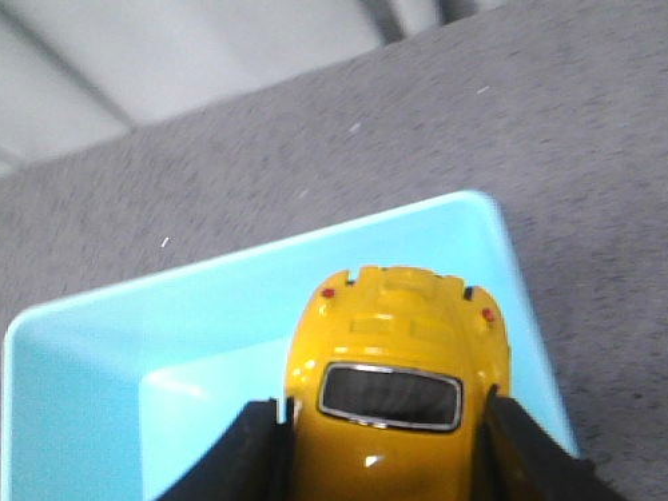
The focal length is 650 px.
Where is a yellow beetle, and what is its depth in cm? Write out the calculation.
Location: (400, 350)
Endpoints: (295, 449), (471, 468)
Apparent size = sqrt((471 - 295)^2 + (468 - 449)^2) = 177 px
True size: about 3.1 cm
Distance = focal length * true size / apparent size = 650 * 3.1 / 177 = 11.4 cm
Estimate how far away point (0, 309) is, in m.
0.445
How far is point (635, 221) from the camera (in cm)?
37.5
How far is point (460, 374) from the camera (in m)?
0.115
